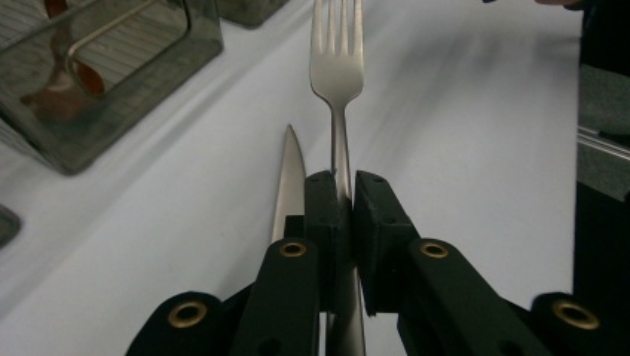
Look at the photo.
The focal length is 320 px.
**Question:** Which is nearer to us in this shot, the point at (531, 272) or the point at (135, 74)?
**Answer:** The point at (531, 272).

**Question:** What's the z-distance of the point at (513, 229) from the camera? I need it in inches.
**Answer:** Roughly 7.1 inches.

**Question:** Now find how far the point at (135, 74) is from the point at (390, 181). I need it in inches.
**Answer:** Roughly 6.6 inches.

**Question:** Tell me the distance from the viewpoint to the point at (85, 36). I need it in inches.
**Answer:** Roughly 6.2 inches.

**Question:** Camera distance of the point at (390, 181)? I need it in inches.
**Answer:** Roughly 7.7 inches.

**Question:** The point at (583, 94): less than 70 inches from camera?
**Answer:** Yes.

